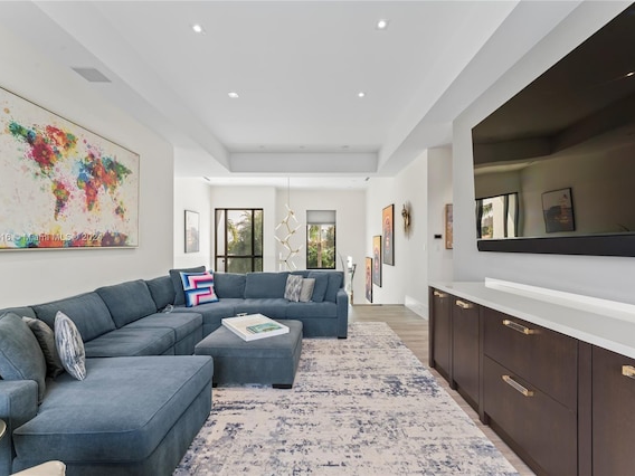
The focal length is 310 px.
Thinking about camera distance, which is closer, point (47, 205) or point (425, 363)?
point (47, 205)

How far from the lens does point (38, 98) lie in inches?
91.8

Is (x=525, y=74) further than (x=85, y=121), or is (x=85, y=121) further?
(x=85, y=121)

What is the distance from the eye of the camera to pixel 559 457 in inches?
56.5

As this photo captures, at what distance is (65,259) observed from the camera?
2643mm

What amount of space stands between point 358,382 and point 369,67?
2.91 m

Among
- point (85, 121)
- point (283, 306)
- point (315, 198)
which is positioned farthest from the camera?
point (315, 198)

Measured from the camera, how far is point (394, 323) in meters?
4.67

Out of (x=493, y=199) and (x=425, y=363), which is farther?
(x=425, y=363)

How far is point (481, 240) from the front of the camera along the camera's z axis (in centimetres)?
283

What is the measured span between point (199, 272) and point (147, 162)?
160 centimetres

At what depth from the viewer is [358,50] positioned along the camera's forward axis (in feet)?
8.95

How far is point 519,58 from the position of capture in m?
2.28

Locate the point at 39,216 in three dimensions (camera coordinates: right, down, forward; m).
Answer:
(-2.07, -0.16, 2.33)

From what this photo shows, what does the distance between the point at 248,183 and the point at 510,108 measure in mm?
6527

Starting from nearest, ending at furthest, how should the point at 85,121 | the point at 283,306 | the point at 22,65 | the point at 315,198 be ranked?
the point at 22,65
the point at 85,121
the point at 283,306
the point at 315,198

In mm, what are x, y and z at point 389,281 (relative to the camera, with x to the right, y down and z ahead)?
(1591, 947, 6871)

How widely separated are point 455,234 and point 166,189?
3.91 m

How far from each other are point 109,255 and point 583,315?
3.88 m

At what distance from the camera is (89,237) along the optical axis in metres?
2.90

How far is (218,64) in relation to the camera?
116 inches

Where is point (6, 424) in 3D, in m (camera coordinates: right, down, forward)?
(-1.32, 0.79, 1.33)

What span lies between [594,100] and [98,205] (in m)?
3.85
